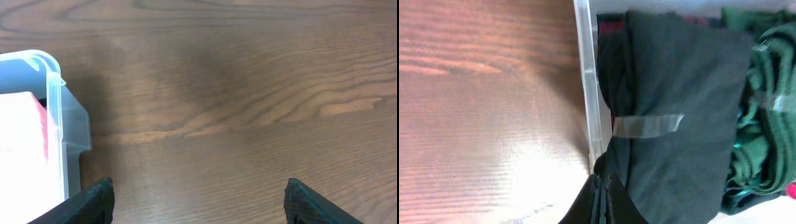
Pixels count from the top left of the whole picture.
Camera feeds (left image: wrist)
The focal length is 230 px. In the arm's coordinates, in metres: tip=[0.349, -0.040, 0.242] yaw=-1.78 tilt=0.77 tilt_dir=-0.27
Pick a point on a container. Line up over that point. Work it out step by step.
Container: pixel (55, 91)
Where the gripper would land: (190, 195)
Gap right in the picture: about -0.139 m
Gap up in the picture: about 0.097 m
Picture right, in the arm's axes = (cos(yaw), sin(yaw)) = (cos(-1.78), sin(-1.78)) = (-0.208, -0.978)
Picture up, in the arm's axes = (-sin(yaw), cos(yaw)) = (0.978, -0.208)
Move = gap right * picture right + gap up * picture up = -0.139 * (-0.208, -0.978) + 0.097 * (0.978, -0.208) = (0.124, 0.116) m
Target = tip + move = (0.349, -0.040) + (0.124, 0.116) = (0.473, 0.076) m
Distance to move = sqrt(0.124^2 + 0.116^2) = 0.170 m
Lined up already (within 0.02 m)? 0.170 >= 0.02, so no
